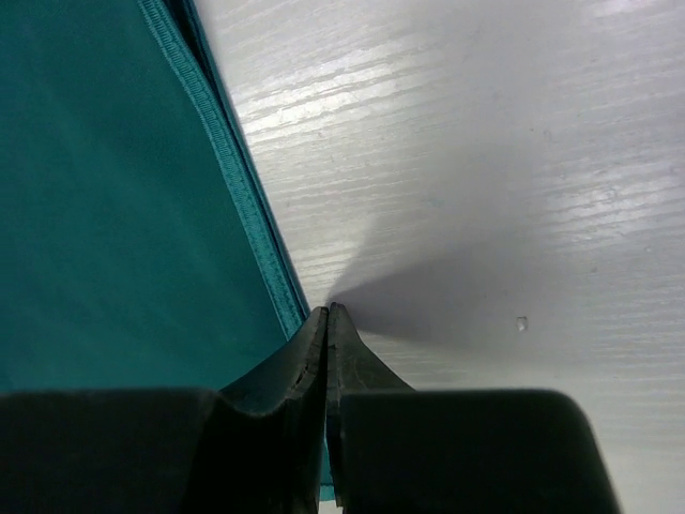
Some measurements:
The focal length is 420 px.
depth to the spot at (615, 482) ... 14.2 centimetres
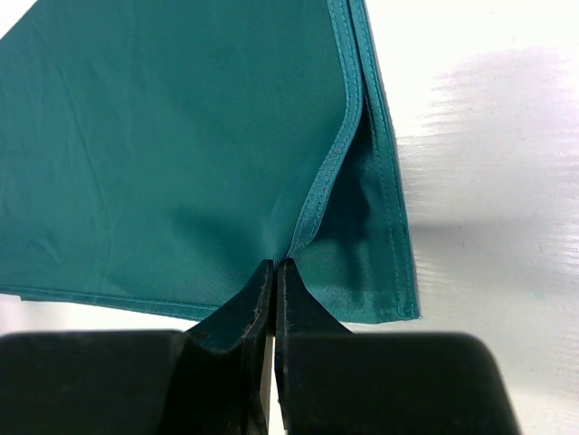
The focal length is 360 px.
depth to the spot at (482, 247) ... 14.7 centimetres
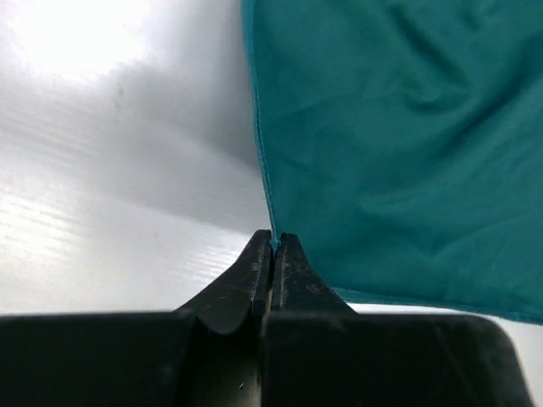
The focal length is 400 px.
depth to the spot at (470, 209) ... 26.5 centimetres
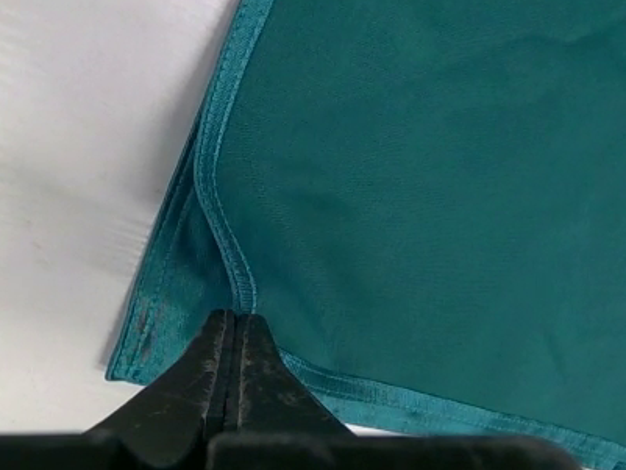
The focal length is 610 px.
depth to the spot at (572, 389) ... 27.5 centimetres
